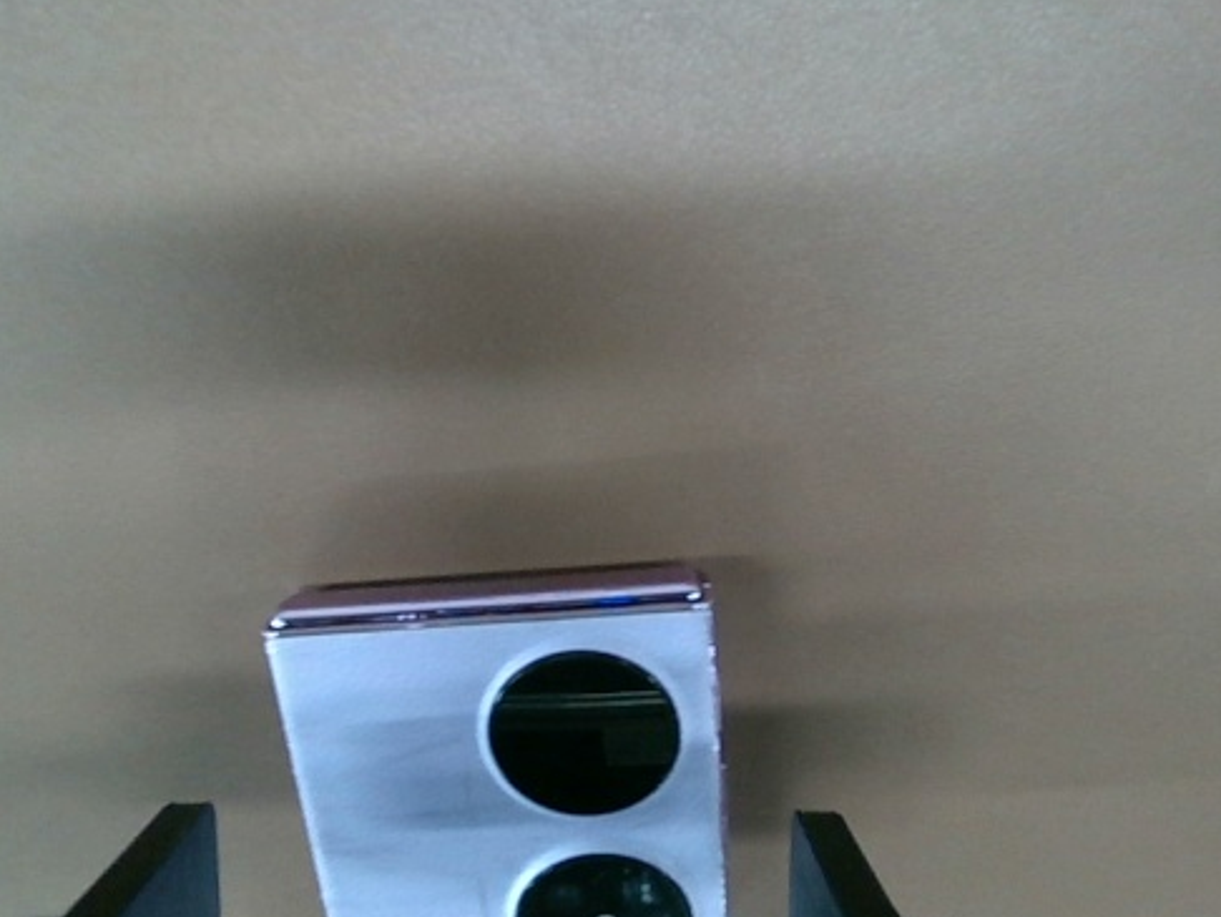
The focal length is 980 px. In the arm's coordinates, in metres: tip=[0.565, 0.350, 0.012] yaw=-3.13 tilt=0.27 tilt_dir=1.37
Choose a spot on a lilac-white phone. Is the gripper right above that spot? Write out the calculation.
Lilac-white phone: at (498, 795)
Spot straight below the gripper: (508, 824)
Offset right in the image ≈ -0.001 m
Offset up in the image ≈ 0.006 m
Image right, in the arm's axes = (cos(yaw), sin(yaw)) = (cos(-3.13), sin(-3.13)) = (-1.000, -0.012)
Image up, in the arm's axes = (-sin(yaw), cos(yaw)) = (0.012, -1.000)
Move = offset right × image right + offset up × image up = -0.001 × (-1.000, -0.012) + 0.006 × (0.012, -1.000) = (0.001, -0.006) m
Goal = tip + move = (0.565, 0.350) + (0.001, -0.006) = (0.566, 0.344) m
Distance to move = √(0.001² + (-0.006)²) = 0.006 m
Lined up (within 0.02 m)? 0.006 < 0.02, so yes
